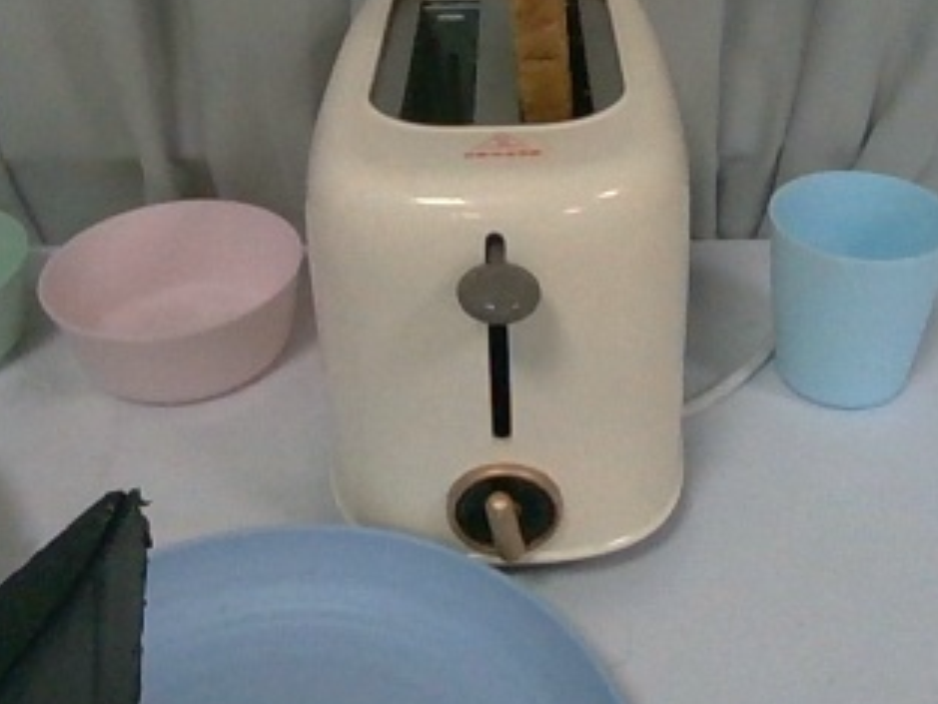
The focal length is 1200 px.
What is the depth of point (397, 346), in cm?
37.9
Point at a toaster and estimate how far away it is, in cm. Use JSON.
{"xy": [498, 262], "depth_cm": 35.6}
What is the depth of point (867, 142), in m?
0.58
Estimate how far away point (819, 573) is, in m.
0.43
